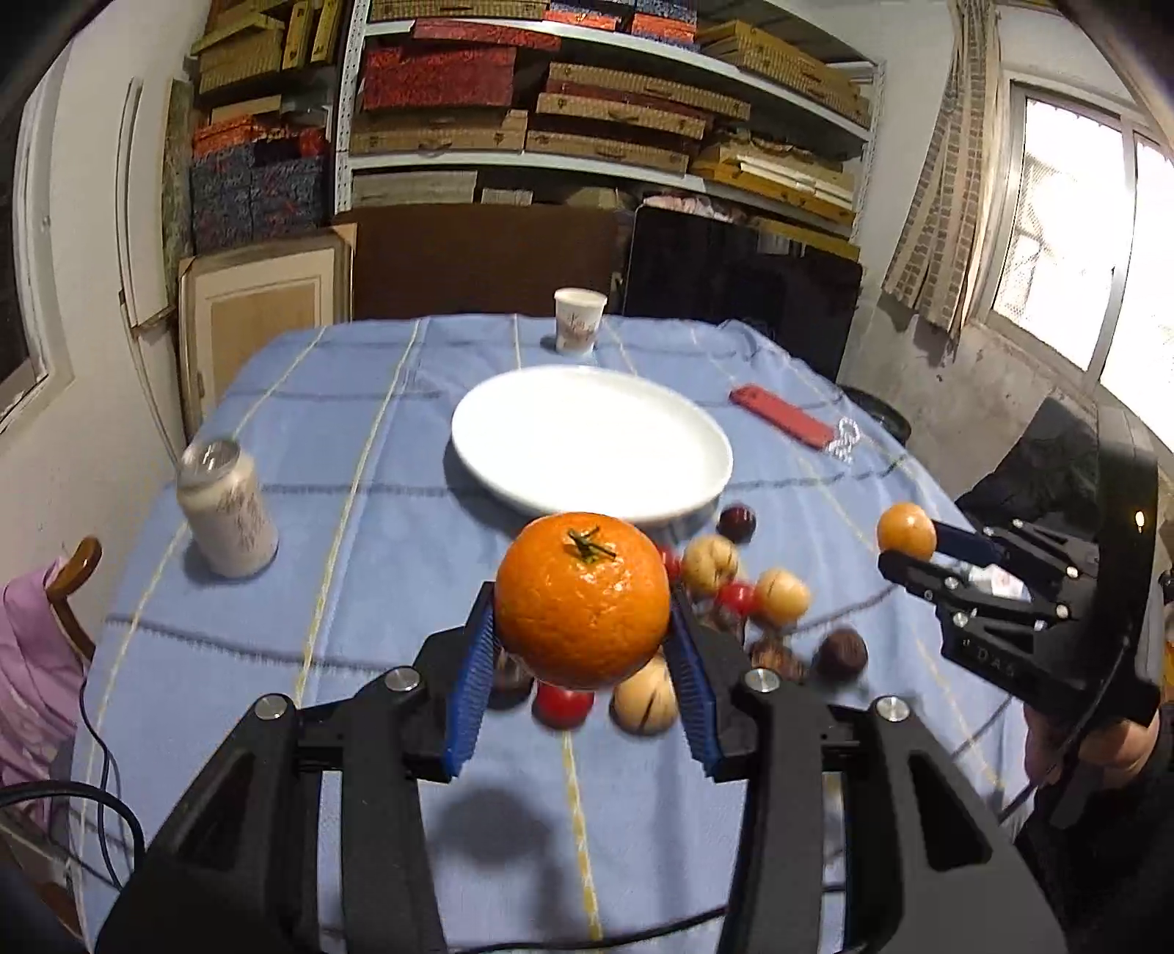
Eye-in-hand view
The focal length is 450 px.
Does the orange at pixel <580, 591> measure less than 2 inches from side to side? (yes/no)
Yes.
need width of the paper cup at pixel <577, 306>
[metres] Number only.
0.061
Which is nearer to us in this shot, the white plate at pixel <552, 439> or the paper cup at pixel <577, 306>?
white plate
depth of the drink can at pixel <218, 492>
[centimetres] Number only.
21.7
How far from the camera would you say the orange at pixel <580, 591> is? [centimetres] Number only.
9.4
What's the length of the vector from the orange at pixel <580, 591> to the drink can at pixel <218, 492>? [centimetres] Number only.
26.0
